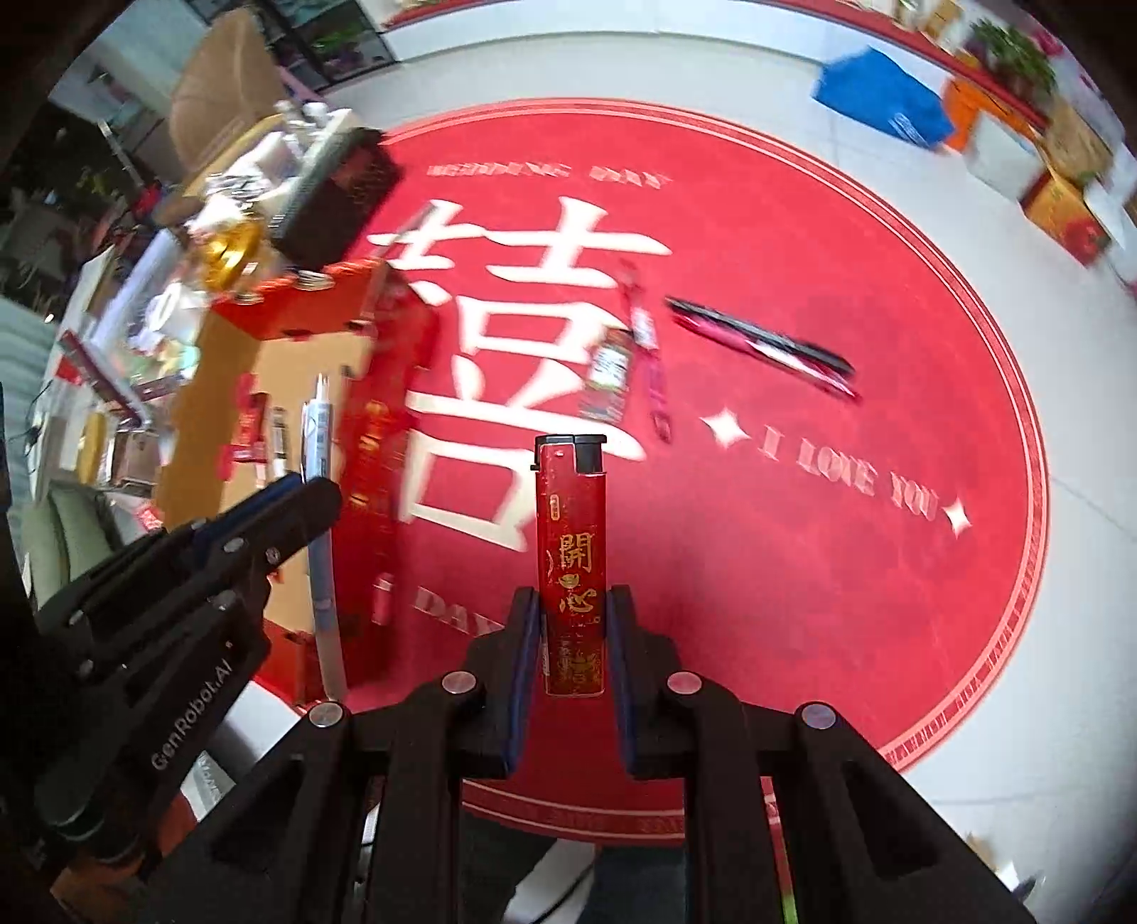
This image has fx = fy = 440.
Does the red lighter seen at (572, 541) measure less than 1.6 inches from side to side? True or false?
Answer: True
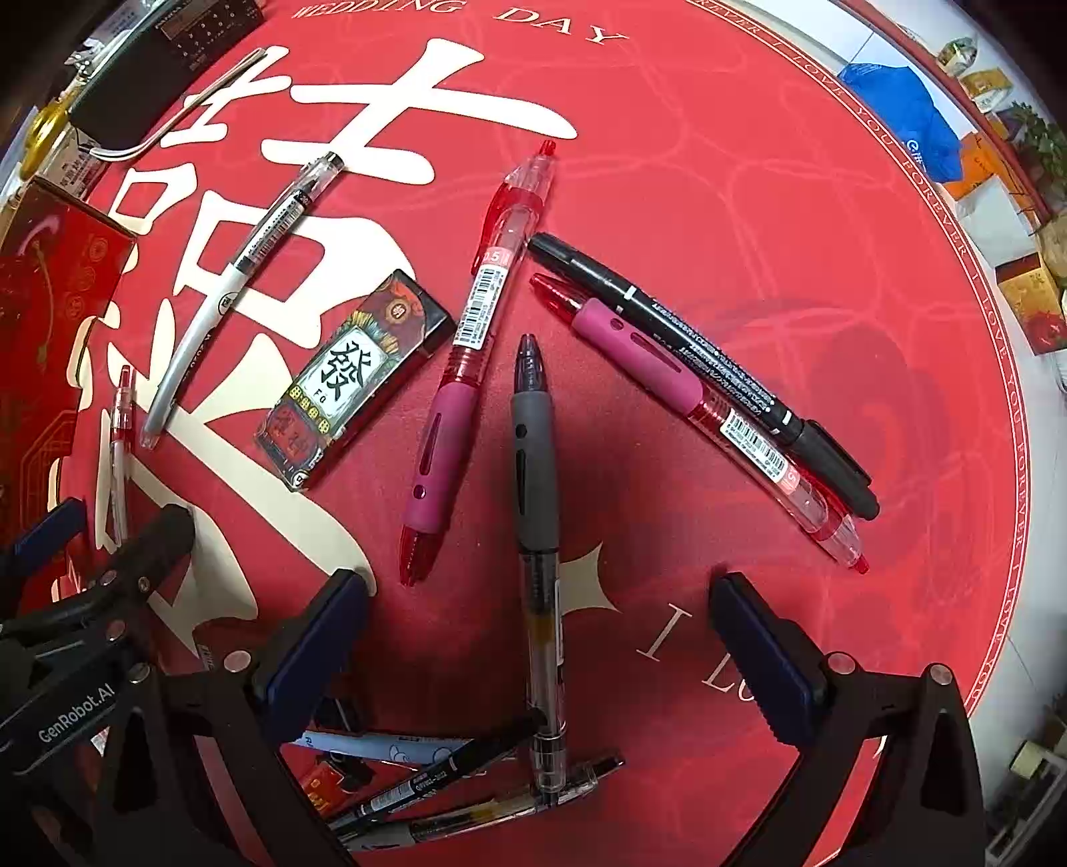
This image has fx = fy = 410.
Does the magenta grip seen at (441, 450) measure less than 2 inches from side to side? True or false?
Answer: True
